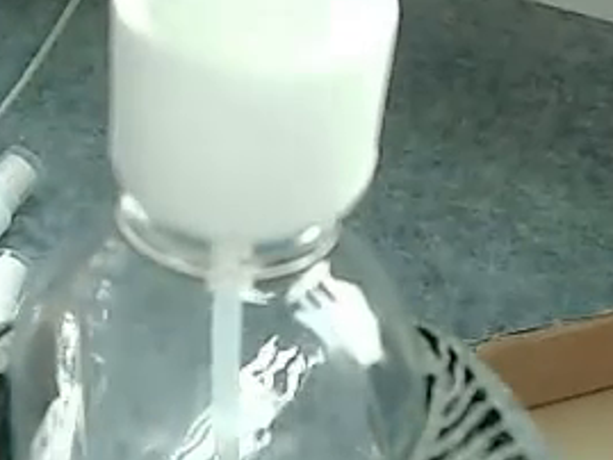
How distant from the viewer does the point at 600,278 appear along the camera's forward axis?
385mm

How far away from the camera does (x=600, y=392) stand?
35.2 cm

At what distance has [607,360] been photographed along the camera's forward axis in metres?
0.340

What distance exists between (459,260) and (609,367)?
64mm

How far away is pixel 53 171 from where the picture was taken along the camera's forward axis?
0.382m

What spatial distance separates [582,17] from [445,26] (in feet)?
0.220

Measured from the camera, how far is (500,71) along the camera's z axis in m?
0.450

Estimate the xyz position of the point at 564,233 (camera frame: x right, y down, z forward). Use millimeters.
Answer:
(95, 1, 396)

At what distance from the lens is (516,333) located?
313mm

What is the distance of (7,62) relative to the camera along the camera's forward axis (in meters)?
0.417

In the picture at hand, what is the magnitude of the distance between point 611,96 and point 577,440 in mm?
169

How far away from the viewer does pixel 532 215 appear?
400 millimetres

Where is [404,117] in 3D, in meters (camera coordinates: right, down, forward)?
(0.040, -0.047, 0.426)

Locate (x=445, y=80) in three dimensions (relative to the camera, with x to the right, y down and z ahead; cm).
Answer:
(5.9, -6.4, 44.2)

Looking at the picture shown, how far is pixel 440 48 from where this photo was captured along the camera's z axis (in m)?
0.455
